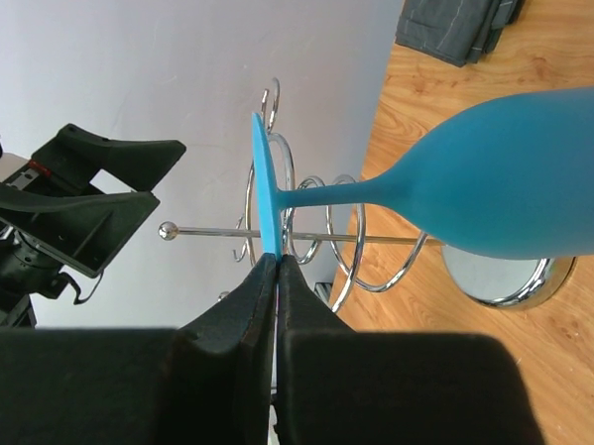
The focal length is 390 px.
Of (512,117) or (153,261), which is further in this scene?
(153,261)

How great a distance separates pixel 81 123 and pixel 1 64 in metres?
0.12

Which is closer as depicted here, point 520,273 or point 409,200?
point 409,200

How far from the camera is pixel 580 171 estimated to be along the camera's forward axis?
116 mm

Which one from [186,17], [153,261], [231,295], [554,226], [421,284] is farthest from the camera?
[153,261]

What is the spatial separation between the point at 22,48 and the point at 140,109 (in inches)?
6.67

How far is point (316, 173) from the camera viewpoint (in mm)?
718

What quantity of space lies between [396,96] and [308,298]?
0.53 meters

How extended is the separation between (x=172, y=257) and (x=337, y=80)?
43.6 centimetres

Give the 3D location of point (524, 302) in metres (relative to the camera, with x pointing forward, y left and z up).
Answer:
(0.331, -0.195, -0.069)

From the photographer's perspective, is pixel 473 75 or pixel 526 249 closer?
pixel 526 249

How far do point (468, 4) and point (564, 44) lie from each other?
0.374ft

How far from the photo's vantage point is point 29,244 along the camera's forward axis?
0.34 m

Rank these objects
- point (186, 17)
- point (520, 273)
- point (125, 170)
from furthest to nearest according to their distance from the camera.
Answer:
1. point (186, 17)
2. point (125, 170)
3. point (520, 273)

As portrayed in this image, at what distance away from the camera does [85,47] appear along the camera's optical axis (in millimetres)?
545

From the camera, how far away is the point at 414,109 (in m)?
0.52

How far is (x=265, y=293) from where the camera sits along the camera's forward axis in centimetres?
10.3

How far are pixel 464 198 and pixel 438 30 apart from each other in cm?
38.5

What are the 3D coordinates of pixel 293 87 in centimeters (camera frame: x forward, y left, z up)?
(64.0, 0.7, 22.6)

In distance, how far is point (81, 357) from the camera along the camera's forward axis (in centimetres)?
3.2

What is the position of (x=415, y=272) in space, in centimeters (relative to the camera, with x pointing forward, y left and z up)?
(50.1, -15.3, -6.4)

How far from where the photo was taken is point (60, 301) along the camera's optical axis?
703 mm

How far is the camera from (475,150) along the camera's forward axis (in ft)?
0.41
